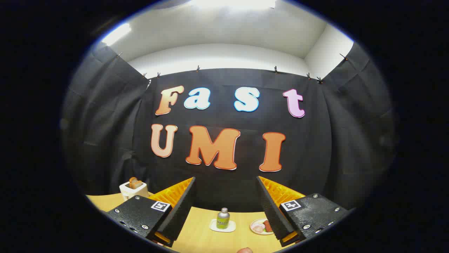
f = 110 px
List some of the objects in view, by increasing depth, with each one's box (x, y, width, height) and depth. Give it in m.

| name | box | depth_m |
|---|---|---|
| orange letter | [259, 132, 27, 40] | 0.740 |
| orange letter | [186, 126, 54, 44] | 0.761 |
| pink letter | [283, 89, 22, 29] | 0.803 |
| blue and white letter | [234, 87, 26, 25] | 0.826 |
| orange letter | [151, 124, 26, 34] | 0.871 |
| blue and white letter | [184, 87, 26, 23] | 0.881 |
| orange letter | [155, 86, 29, 29] | 0.938 |

